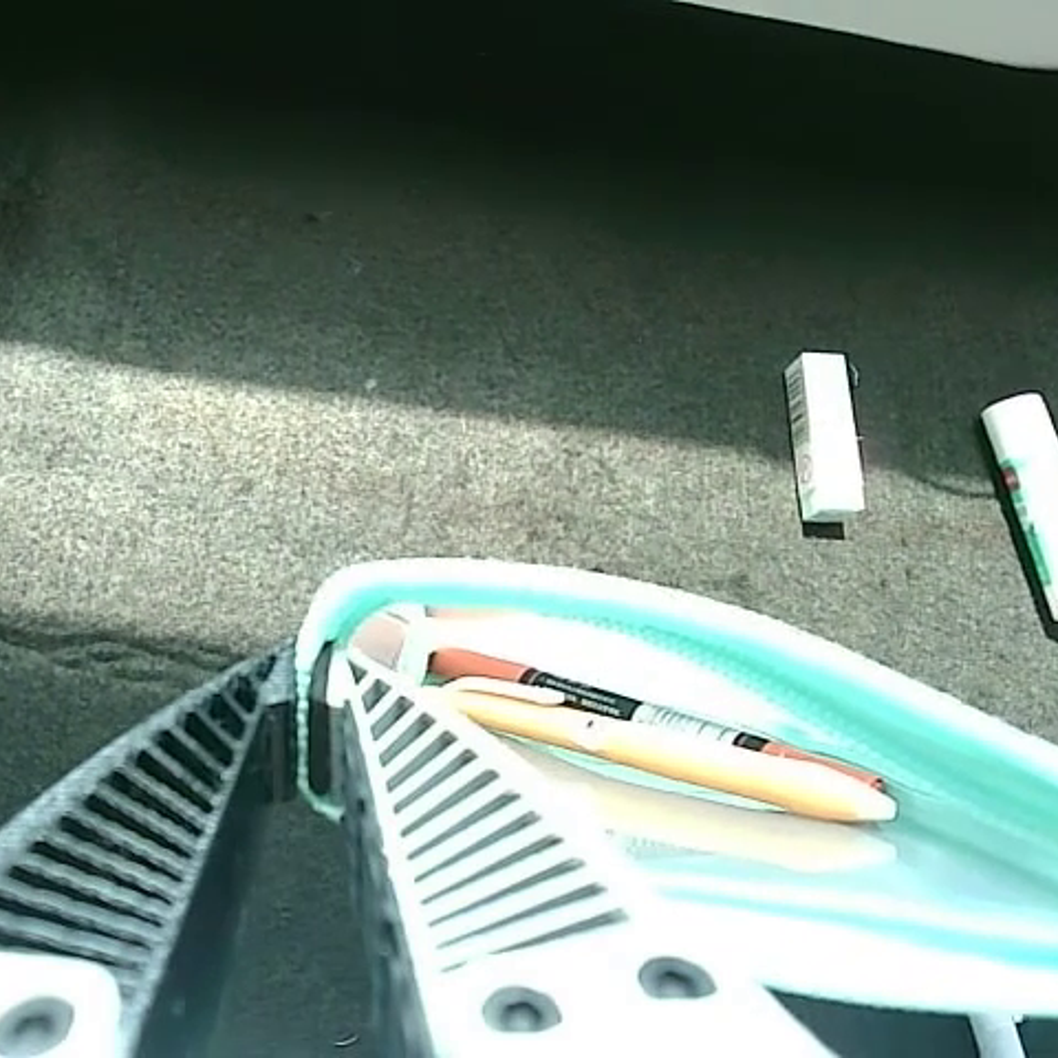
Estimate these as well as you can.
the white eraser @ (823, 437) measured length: 6.2 centimetres
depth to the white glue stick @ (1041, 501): 33.6 centimetres
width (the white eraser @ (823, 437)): 2.2 centimetres
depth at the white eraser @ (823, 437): 33.6 centimetres
